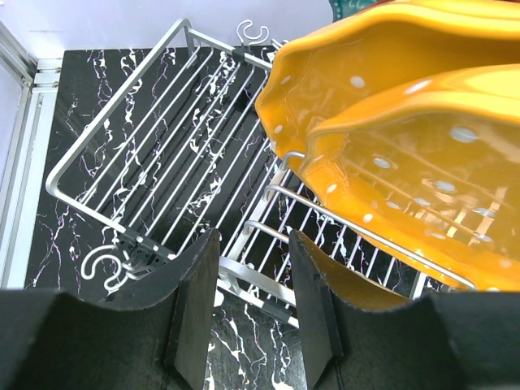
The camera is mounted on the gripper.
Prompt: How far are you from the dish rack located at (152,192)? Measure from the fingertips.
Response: approx 33.5cm

